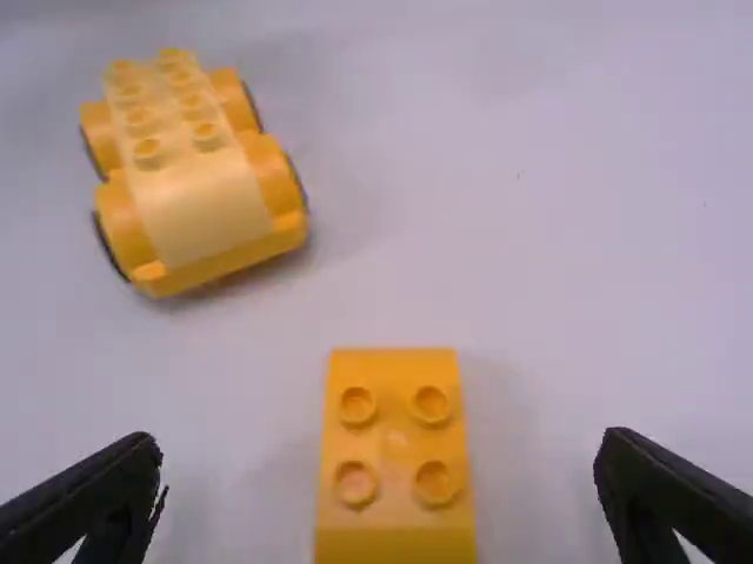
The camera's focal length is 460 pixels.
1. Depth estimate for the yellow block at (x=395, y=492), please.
about 3.6 inches
